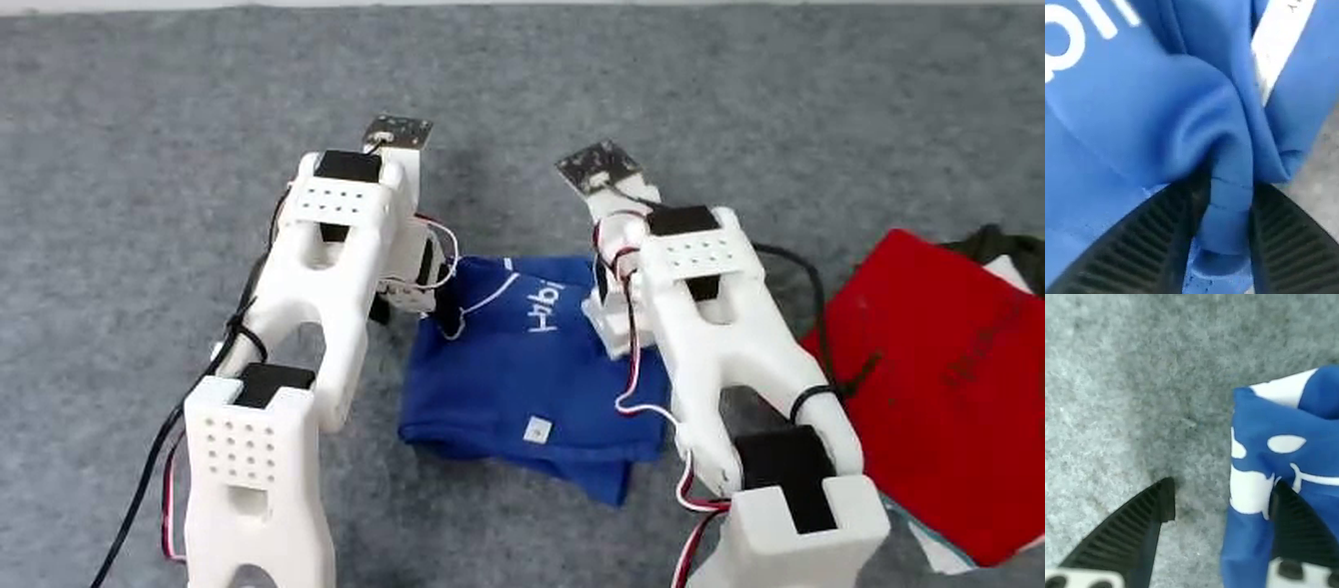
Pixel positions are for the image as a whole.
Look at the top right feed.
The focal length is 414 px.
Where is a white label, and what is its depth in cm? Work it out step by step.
Pixel: (1280, 24)
Edges: (1258, 23), (1297, 41)
Apparent size = sqrt((1297 - 1258)^2 + (41 - 23)^2) = 43 px
True size: about 1.2 cm
Distance from the camera = focal length * true size / apparent size = 414 * 1.2 / 43 = 11.6 cm
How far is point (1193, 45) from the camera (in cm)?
12.1
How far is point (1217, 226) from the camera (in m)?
0.121
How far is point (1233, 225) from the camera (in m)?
0.121
